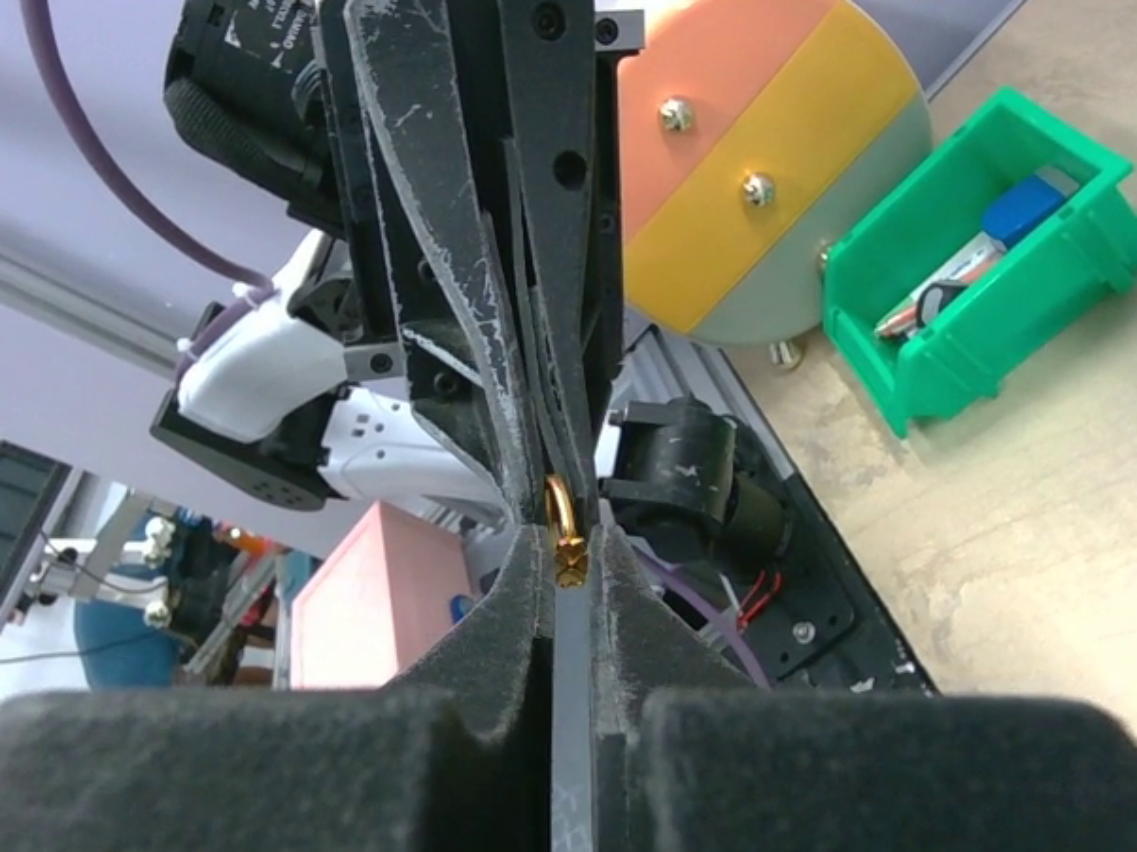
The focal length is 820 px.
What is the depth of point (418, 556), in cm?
81.4
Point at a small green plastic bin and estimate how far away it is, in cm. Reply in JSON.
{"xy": [1075, 261], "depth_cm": 43.8}
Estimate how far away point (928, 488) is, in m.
0.506
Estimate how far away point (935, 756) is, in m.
0.032
